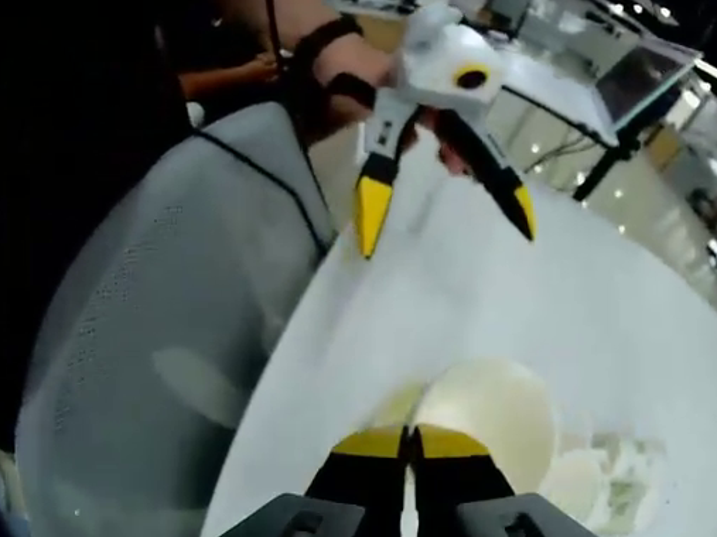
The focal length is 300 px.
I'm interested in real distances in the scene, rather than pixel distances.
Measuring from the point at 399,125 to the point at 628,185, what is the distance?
352.3cm

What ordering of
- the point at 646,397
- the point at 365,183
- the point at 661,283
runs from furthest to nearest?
the point at 661,283 > the point at 646,397 > the point at 365,183

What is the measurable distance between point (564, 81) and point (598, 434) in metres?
0.693

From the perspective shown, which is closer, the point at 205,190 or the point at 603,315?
the point at 205,190

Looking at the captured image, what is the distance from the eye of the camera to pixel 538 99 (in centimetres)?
35.2

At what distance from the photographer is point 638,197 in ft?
6.880

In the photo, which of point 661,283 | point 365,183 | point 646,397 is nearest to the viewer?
point 365,183

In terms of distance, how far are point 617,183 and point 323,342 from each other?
3.345 meters

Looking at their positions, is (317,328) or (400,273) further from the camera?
(400,273)

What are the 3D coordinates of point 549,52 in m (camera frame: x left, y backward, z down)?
(-2.947, -3.314, -3.782)

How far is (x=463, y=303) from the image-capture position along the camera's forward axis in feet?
1.013

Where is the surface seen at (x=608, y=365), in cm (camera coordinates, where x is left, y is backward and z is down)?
(-32.4, -27.7, 12.3)

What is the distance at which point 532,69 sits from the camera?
0.446m

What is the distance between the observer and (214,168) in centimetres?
20.2

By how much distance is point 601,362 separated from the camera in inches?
10.98

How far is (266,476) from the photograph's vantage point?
20.2cm

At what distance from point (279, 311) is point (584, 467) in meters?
0.321

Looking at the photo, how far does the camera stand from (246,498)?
188 millimetres

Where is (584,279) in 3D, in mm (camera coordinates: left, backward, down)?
(-327, -349, 9)

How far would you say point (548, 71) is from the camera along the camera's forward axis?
18.77 inches

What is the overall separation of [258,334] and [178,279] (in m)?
0.111

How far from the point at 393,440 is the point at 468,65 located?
0.196m
